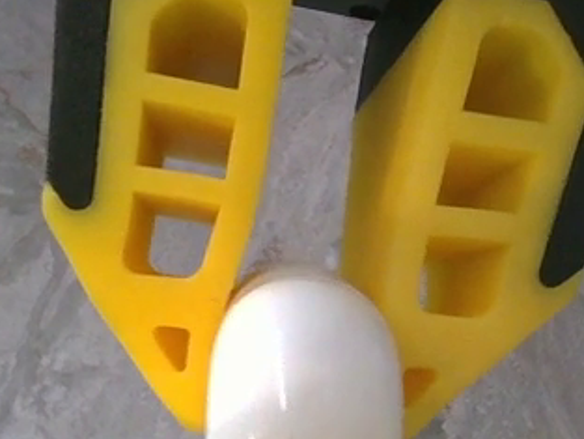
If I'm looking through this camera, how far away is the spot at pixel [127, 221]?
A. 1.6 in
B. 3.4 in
B
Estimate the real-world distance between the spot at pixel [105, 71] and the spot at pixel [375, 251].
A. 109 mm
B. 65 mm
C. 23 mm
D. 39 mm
D
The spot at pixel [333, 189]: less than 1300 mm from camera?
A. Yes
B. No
A
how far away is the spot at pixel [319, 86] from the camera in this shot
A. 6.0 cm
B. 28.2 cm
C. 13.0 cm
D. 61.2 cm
D
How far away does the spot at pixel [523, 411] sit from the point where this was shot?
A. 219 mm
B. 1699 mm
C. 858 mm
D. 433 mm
D
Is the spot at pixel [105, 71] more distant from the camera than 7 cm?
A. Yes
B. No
A
